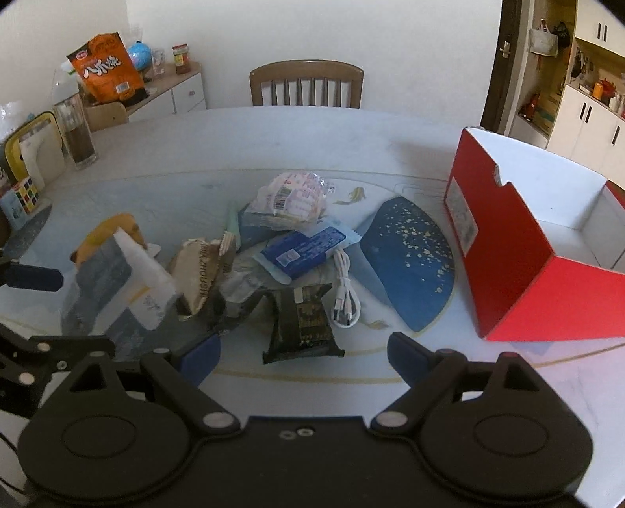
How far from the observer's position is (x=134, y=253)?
186 millimetres

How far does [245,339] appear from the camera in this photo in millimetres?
221

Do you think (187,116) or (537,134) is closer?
(187,116)

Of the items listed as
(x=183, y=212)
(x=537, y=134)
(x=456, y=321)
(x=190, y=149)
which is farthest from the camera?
(x=537, y=134)

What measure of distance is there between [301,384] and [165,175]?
0.374 meters

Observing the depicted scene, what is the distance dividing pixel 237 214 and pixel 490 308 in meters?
0.279

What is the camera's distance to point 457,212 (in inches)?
11.99

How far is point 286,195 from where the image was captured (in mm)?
284

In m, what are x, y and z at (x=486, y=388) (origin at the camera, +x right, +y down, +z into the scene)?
(0.047, 0.035, 0.062)

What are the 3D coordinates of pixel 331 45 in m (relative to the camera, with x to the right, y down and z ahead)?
(0.084, -0.857, 0.984)

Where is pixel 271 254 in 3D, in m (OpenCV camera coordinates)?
(-0.038, 0.000, 0.268)

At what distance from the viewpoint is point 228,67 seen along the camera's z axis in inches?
41.62

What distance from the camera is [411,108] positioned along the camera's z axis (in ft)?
3.786

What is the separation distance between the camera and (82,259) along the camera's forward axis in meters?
0.204

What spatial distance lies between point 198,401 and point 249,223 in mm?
246

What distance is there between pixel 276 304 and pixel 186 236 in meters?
0.163

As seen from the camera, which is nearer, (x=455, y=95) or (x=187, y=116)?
(x=187, y=116)

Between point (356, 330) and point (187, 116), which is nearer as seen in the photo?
point (356, 330)

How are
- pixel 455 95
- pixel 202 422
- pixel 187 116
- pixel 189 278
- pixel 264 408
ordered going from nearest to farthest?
pixel 202 422, pixel 264 408, pixel 189 278, pixel 187 116, pixel 455 95

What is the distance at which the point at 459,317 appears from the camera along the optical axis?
0.771 feet

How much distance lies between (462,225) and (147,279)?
30.2 cm

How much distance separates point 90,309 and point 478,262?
33.1 cm

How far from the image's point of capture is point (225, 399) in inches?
7.29
